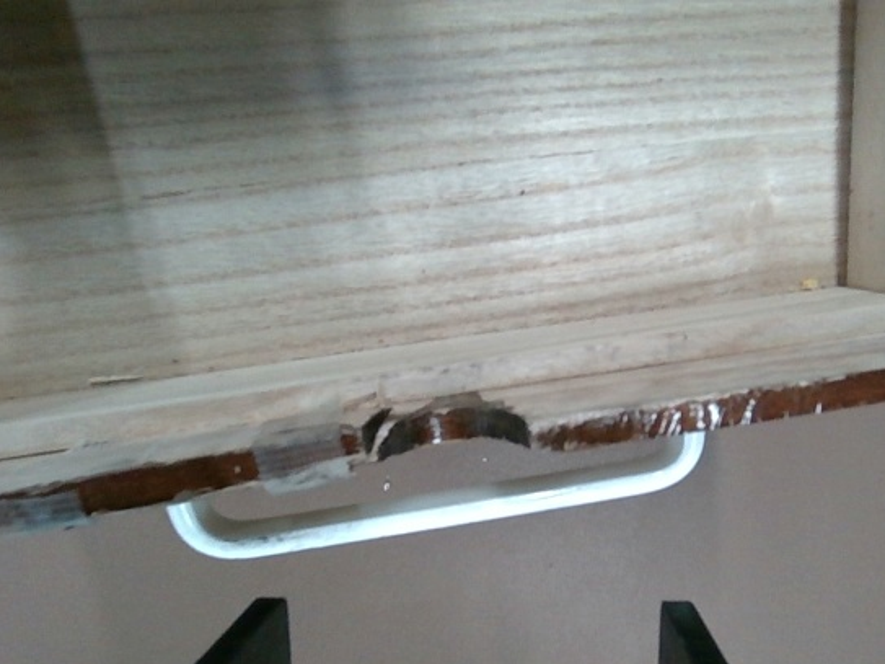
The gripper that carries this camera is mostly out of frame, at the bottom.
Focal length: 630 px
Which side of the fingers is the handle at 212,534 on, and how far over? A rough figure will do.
That's 8 centimeters left.
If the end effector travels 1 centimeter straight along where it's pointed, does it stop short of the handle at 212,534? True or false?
true
